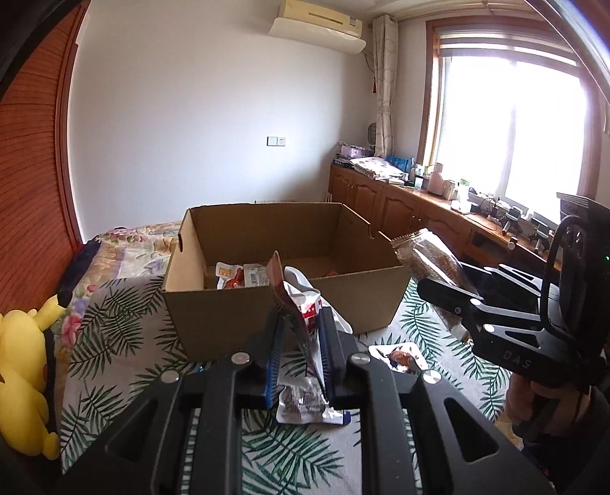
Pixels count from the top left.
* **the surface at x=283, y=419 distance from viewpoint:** 19.5 cm
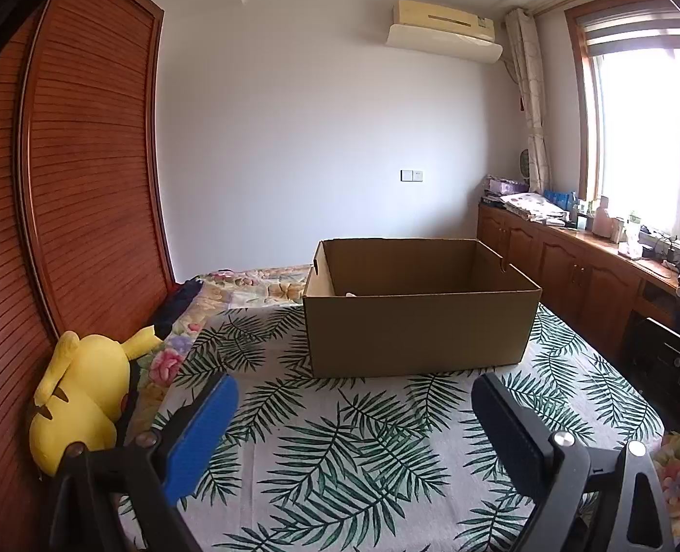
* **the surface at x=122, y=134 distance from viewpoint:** 76.5 cm
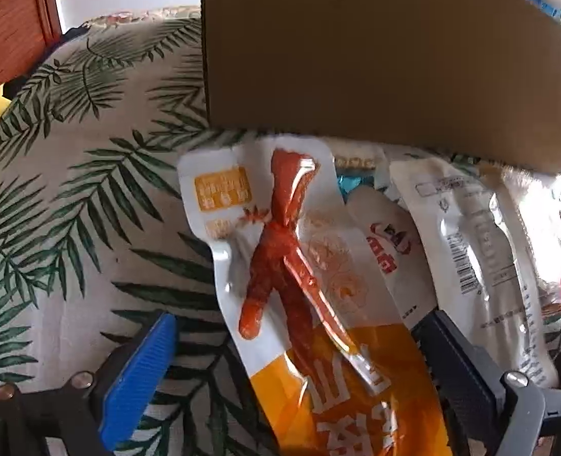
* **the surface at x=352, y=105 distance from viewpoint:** 16.1 cm
